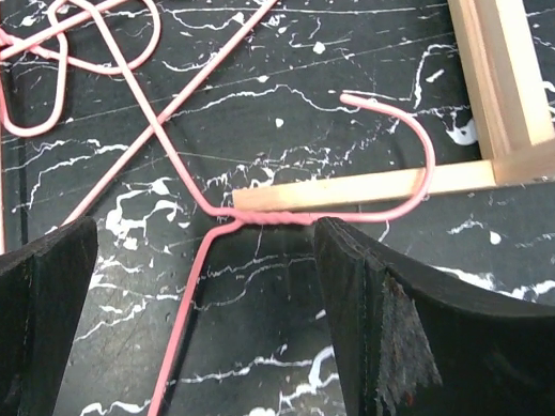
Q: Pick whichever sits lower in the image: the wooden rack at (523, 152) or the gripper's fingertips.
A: In the image, the gripper's fingertips appear lower than the wooden rack at (523, 152).
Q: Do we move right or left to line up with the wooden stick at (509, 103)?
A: That's right.
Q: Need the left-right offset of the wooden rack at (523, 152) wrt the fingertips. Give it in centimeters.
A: 13.3 centimeters to the right.
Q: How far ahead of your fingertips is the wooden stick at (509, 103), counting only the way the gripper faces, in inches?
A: About 2.4 inches along the axis.
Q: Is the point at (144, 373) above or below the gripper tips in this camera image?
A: The point at (144, 373) appears below the gripper tips in the camera image.
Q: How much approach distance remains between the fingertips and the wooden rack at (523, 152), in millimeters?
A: The wooden rack at (523, 152) is 35 millimeters ahead.
